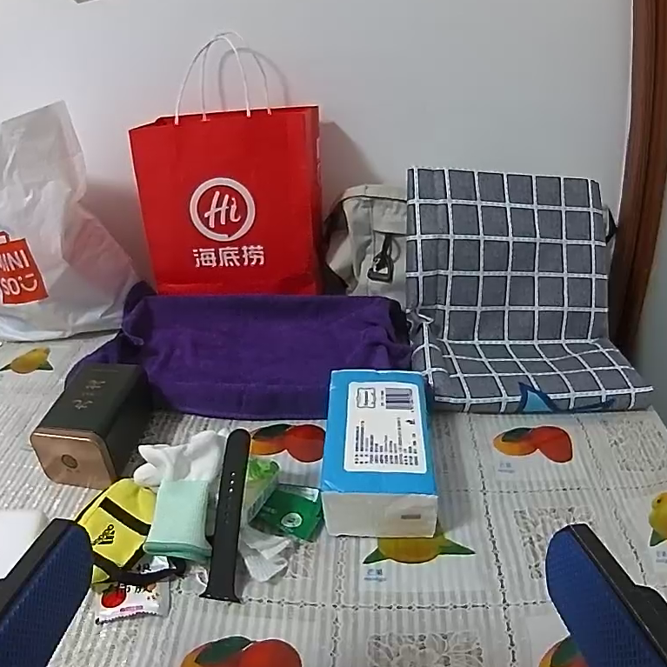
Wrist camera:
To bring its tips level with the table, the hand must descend twenty-four centimetres.
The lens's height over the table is thirty-five centimetres.
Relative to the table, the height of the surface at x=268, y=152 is twenty-three centimetres.
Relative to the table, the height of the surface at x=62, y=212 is nineteen centimetres.
